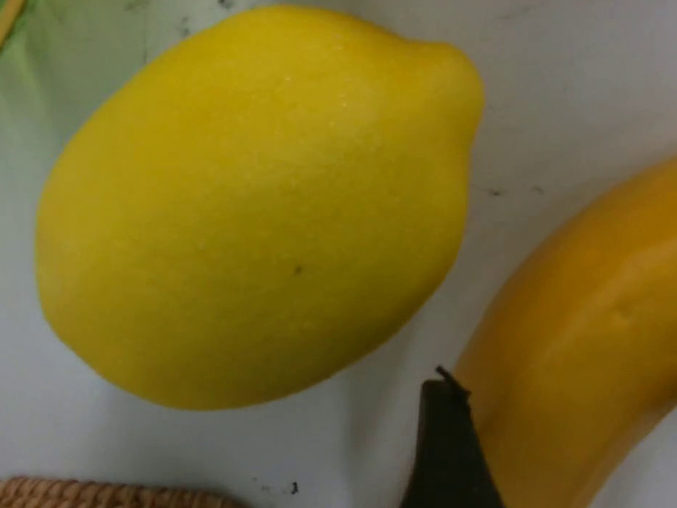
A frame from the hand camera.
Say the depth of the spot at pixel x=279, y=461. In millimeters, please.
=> 174
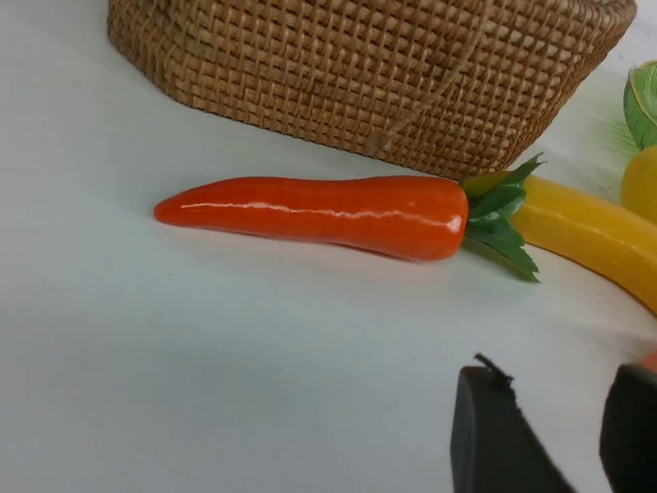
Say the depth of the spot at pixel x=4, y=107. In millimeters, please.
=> 254
